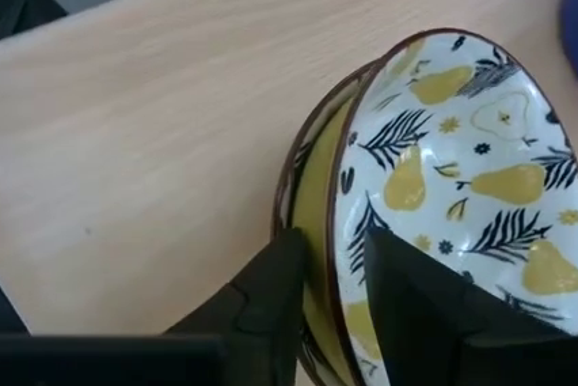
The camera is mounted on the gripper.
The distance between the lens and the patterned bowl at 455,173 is 15.6 cm.
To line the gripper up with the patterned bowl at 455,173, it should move 4.6 cm to the right and 0.2 cm up.
